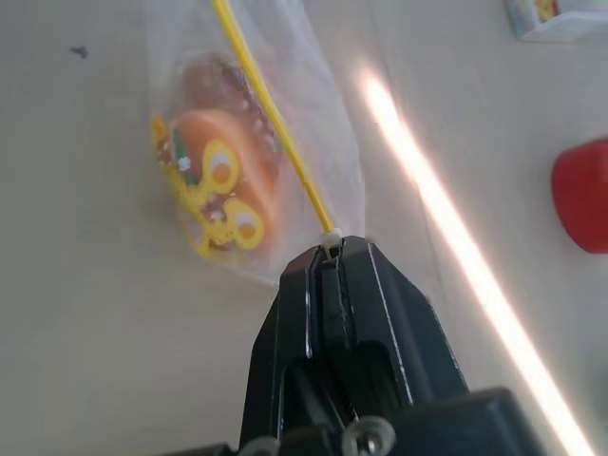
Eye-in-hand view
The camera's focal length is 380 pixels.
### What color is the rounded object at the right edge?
The rounded object at the right edge is red.

### Find the distance between the spot at pixel column 223, row 171 and the camera. Report lengths in centimetres.
16.3

### How far away from the viewer does the small white zip slider at pixel column 331, row 241 sit (centimetres)?
9.6

### Figure out the depth difference between point column 560, row 226 and the closer point column 243, row 419
Report lengths in centimetres.
30.5

### Tell me the distance between the camera and point column 186, row 165. Report lengths in centimetres.
16.5

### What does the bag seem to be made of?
Clear plastic

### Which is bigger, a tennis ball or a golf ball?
A tennis ball

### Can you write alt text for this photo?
A black gripper reaches the end of a yellow strip on a see-through bag with colorful items inside, lying on a pale surface.

